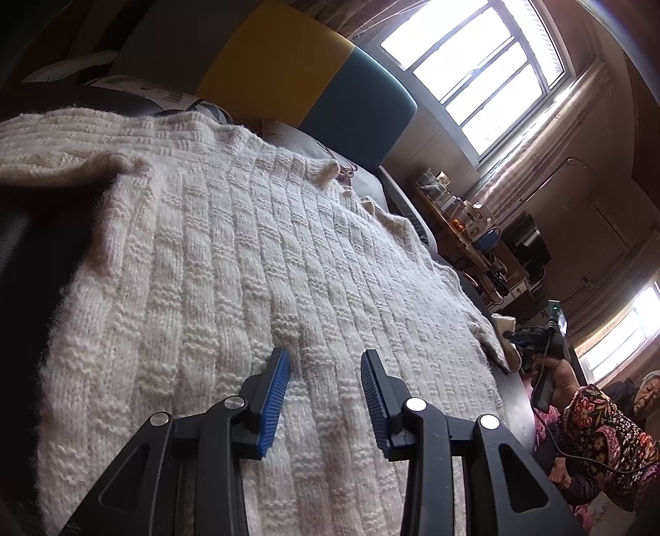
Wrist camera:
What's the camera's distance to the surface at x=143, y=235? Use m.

Roughly 0.10 m

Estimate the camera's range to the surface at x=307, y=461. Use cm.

Roughly 9 cm

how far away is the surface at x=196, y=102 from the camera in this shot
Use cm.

Roughly 47 cm

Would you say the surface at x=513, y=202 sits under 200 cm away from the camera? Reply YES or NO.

YES

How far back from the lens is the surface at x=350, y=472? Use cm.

Roughly 10 cm

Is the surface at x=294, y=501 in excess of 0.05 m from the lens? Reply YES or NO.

YES

